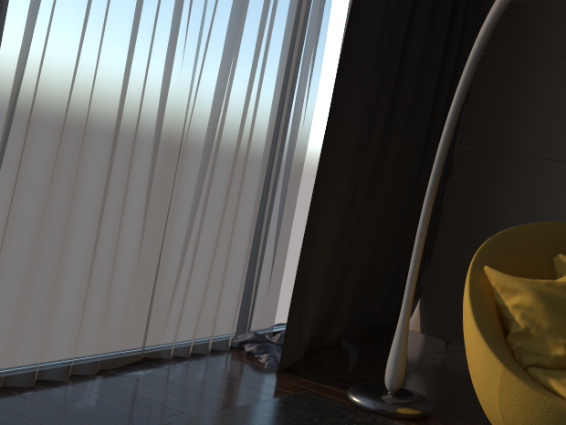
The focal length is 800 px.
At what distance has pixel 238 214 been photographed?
4221 millimetres

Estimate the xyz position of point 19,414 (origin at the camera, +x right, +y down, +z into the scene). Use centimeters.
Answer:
(-88, 68, 290)

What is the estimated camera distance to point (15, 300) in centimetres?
305

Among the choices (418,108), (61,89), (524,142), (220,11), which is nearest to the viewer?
(61,89)

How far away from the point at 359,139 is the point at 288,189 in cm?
55

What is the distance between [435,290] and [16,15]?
3729 millimetres

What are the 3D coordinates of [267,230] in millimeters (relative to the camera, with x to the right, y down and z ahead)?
(-77, 99, 4451)

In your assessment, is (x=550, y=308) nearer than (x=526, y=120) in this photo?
Yes

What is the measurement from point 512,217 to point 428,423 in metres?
2.27

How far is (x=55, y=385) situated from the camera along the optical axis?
3.29 metres

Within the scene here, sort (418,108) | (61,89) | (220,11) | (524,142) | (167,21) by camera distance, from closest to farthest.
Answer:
(61,89), (167,21), (220,11), (418,108), (524,142)

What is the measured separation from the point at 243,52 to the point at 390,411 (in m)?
1.83

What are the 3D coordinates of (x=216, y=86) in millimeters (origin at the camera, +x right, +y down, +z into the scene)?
(-295, -577, 3773)

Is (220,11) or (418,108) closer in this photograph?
(220,11)

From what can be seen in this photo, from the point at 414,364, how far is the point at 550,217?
1.39 metres

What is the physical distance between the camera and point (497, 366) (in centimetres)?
287

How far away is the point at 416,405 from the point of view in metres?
3.55

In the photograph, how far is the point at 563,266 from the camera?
137 inches

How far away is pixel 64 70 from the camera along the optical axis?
303 centimetres

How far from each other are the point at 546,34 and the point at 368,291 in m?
2.14

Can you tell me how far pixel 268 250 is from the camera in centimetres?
446

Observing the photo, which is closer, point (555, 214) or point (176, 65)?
point (176, 65)

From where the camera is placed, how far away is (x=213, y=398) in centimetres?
342
